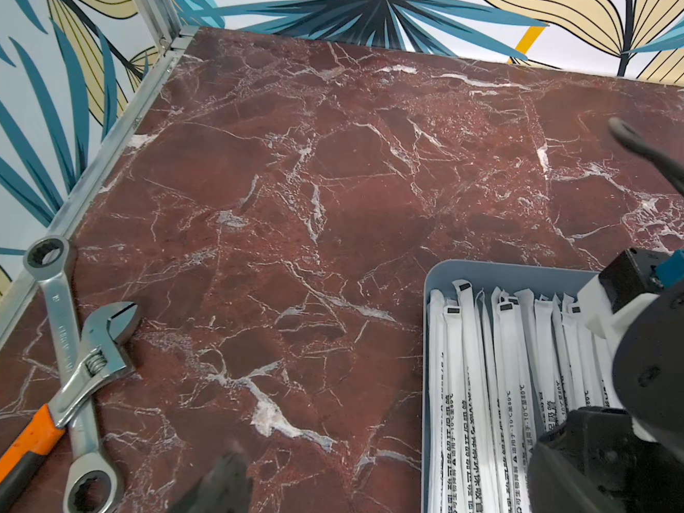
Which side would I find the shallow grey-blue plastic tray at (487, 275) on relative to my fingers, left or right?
right

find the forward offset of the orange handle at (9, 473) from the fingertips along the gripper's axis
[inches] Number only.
3.3

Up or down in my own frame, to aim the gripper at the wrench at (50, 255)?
down

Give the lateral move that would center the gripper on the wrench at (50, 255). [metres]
left: 0.301

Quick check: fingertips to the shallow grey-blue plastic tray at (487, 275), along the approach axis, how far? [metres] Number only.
0.197

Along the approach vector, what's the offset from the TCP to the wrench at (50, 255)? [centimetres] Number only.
21.8

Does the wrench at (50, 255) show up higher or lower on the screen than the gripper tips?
higher

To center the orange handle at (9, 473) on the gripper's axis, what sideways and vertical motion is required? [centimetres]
left: 25.0; down: 12.8

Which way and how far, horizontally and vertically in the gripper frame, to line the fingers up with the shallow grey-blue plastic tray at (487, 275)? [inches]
right: 3.3; down: 2.0

